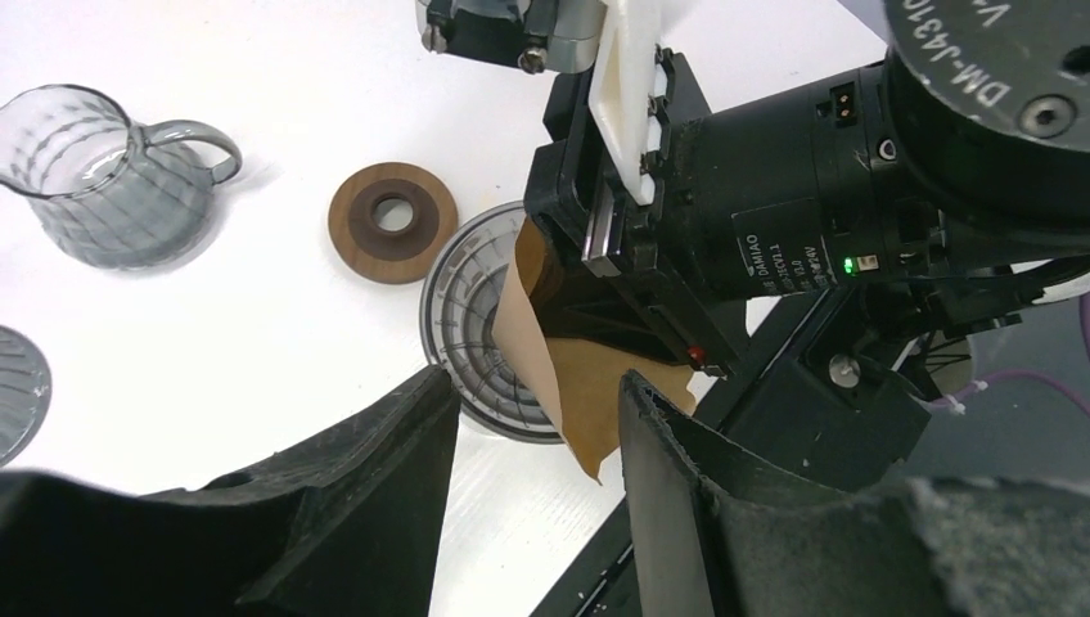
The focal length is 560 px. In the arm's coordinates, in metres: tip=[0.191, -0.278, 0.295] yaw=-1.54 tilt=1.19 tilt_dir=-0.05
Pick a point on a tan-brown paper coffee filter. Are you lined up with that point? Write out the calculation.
Tan-brown paper coffee filter: at (570, 369)
Going straight down, the gripper lands at: (506, 412)
Offset right in the image: about 0.025 m
Offset up in the image: about 0.017 m
Image right, in the arm's axes = (cos(yaw), sin(yaw)) = (cos(-1.54), sin(-1.54)) = (0.031, -1.000)
Image up, in the arm's axes = (-sin(yaw), cos(yaw)) = (1.000, 0.031)
Move = offset right * image right + offset up * image up = 0.025 * (0.031, -1.000) + 0.017 * (1.000, 0.031) = (0.018, -0.024) m
Goal = tip + move = (0.191, -0.278) + (0.018, -0.024) = (0.209, -0.302) m
Length of the move = sqrt(0.018^2 + (-0.024)^2) = 0.030 m
Lined up (within 0.02 m)? 0.030 >= 0.02, so no
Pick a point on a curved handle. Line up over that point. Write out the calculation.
Curved handle: at (171, 131)
Going straight down, the gripper lands at: (506, 412)
Offset right in the image: about -0.209 m
Offset up in the image: about 0.186 m
Image right, in the arm's axes = (cos(yaw), sin(yaw)) = (cos(-1.54), sin(-1.54)) = (0.031, -1.000)
Image up, in the arm's axes = (-sin(yaw), cos(yaw)) = (1.000, 0.031)
Move = offset right * image right + offset up * image up = -0.209 * (0.031, -1.000) + 0.186 * (1.000, 0.031) = (0.180, 0.215) m
Goal = tip + move = (0.191, -0.278) + (0.180, 0.215) = (0.371, -0.063) m
Length of the move = sqrt(0.180^2 + 0.215^2) = 0.280 m
Lined up before the move (within 0.02 m)? 0.280 >= 0.02, so no
